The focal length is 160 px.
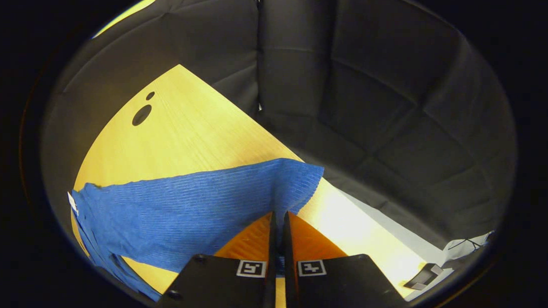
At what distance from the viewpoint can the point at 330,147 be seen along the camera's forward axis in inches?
27.47

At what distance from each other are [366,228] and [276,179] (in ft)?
0.35

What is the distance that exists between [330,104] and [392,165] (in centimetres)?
37.1

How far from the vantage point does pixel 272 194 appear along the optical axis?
14.4 cm

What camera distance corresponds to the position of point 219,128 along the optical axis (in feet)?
0.65

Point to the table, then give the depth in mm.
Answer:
(194, 128), 203 mm

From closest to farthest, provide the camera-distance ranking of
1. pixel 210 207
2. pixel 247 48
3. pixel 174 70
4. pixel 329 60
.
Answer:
pixel 210 207
pixel 174 70
pixel 329 60
pixel 247 48

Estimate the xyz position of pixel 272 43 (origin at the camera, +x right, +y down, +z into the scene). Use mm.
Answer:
(-7, -404, 399)

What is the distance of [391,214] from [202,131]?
102.5 cm

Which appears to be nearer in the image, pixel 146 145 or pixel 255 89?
pixel 146 145

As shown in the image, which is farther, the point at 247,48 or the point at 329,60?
the point at 247,48

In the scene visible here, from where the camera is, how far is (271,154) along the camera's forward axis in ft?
0.56

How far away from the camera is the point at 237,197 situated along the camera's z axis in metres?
0.15

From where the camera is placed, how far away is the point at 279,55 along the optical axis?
43.7cm

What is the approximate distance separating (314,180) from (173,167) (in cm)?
17.2

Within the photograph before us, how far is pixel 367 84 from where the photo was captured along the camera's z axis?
1.146 ft

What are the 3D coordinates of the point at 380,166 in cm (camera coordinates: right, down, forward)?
(44.8, 5.9, 56.7)

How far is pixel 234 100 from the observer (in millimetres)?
647
